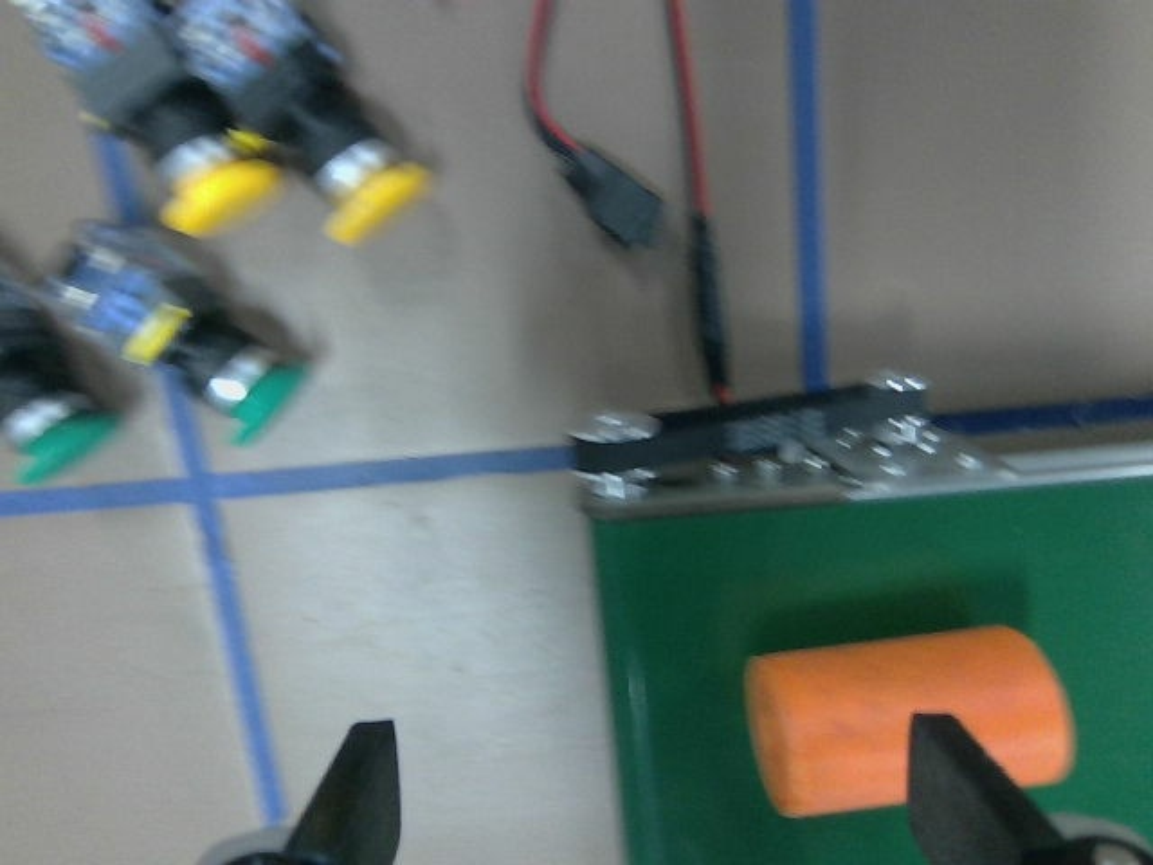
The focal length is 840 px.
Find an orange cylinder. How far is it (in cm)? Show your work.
Position in the image: (831, 710)
Endpoints: (751, 740), (1066, 698)
Apparent size = √((1066 - 751)² + (740 - 698)²) = 318 px
Actual size ≈ 9.3 cm
Depth = focal length · actual size / apparent size = 840 · 9.3 / 318 = 24.6 cm
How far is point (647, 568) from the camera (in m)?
0.26
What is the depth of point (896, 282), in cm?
31.0
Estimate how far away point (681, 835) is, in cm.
28.4
